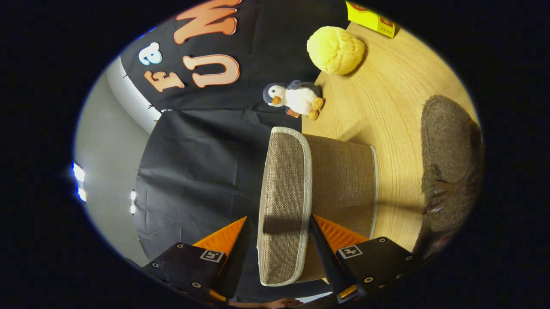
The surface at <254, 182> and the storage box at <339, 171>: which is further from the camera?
the surface at <254, 182>
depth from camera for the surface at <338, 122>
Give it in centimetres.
about 34.6 centimetres
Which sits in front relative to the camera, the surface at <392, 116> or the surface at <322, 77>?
the surface at <392, 116>
